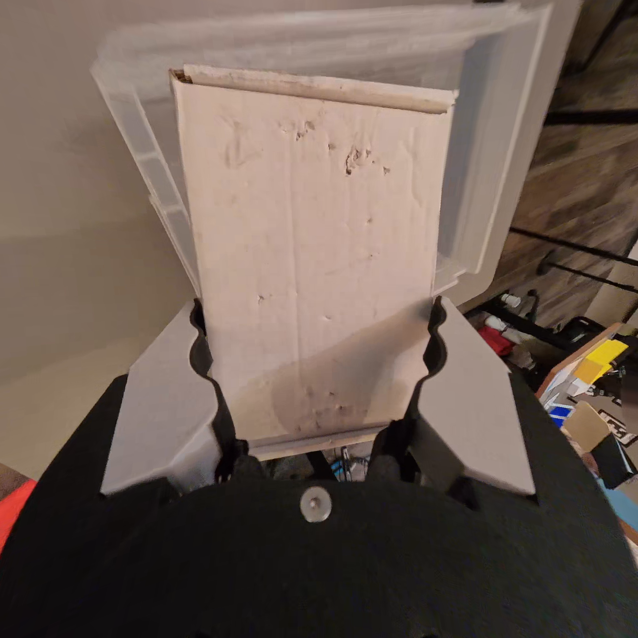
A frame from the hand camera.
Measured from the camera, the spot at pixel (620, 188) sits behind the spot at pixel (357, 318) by 228.5 centimetres.
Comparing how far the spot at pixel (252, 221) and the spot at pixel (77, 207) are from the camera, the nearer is the spot at pixel (252, 221).
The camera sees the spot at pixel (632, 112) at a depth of 118.9 centimetres.
